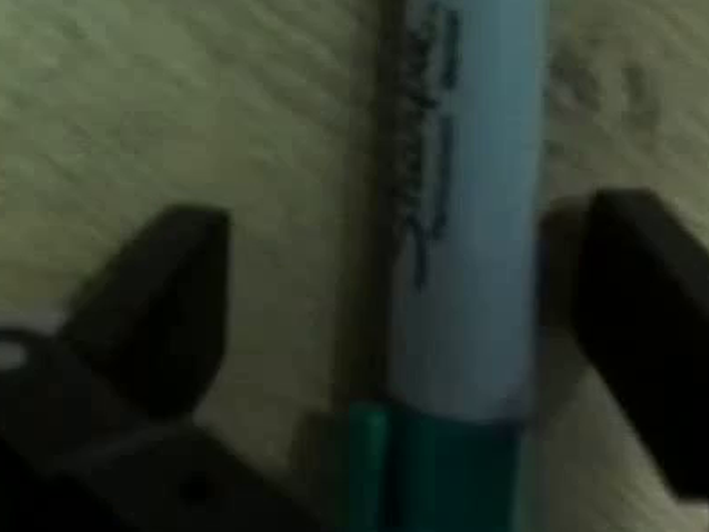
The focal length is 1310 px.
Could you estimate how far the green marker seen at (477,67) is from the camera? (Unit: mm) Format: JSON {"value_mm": 159}
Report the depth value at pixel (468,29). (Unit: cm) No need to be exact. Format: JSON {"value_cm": 16}
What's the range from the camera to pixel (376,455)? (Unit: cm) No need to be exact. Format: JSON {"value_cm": 17}
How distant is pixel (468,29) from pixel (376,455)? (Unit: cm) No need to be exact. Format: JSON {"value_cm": 5}
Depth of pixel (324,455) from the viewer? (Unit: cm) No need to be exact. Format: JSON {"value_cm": 18}
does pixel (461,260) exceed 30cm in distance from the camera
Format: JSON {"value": false}
